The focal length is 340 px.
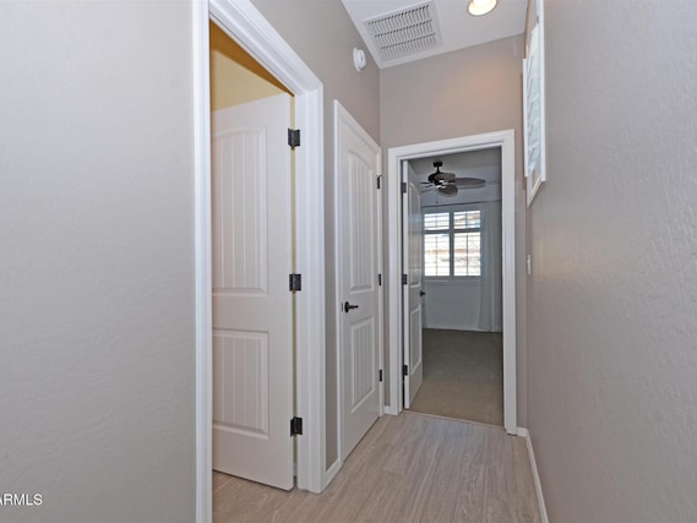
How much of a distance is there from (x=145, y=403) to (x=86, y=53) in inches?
34.1

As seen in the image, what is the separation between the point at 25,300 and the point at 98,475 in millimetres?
448

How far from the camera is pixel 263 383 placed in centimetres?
181

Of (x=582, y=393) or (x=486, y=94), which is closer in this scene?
(x=582, y=393)

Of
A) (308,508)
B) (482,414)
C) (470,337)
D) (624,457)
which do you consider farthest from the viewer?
(470,337)

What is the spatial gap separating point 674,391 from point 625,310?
0.21 meters

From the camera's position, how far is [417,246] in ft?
10.6

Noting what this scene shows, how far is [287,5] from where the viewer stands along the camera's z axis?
1.55 m

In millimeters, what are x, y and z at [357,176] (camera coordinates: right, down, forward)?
(58, -567, 2281)

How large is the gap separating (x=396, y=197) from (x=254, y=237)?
1.31 m

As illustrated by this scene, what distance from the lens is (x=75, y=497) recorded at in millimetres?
755

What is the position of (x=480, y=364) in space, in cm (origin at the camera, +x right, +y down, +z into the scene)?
(159, 124, 411)

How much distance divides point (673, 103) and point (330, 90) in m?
1.76

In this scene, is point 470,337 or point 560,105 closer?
point 560,105

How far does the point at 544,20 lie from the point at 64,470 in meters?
2.22

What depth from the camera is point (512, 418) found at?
2.36 m

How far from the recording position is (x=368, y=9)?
2162mm

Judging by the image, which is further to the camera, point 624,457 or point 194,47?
point 194,47

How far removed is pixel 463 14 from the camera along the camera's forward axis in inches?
86.6

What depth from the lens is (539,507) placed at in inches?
63.1

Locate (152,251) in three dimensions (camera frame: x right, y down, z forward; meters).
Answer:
(-0.53, -0.03, 0.92)

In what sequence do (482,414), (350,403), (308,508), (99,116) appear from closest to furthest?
1. (99,116)
2. (308,508)
3. (350,403)
4. (482,414)

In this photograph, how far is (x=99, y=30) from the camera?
80 centimetres
